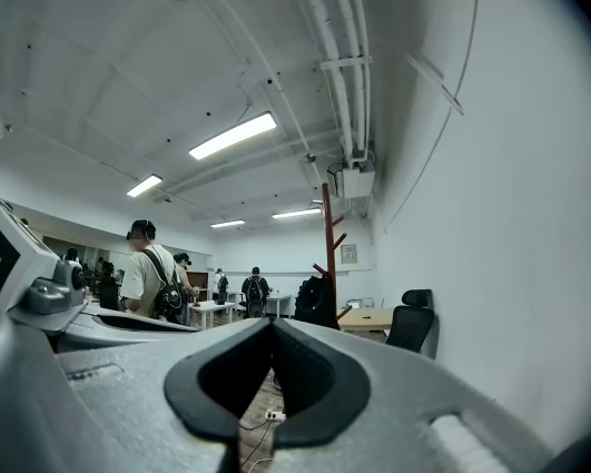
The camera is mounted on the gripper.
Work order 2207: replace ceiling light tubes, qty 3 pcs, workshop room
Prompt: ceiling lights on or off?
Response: on

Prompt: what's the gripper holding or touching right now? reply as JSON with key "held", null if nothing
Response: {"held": null}

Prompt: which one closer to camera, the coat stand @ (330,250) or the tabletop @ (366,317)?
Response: The coat stand is closer.

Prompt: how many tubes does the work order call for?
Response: 3 pcs

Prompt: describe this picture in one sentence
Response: A wide-angle view past a grey and black gripper into a white-walled room with several people, some wearing backpacks, plus tables, a black office chair and a wooden coat stand.

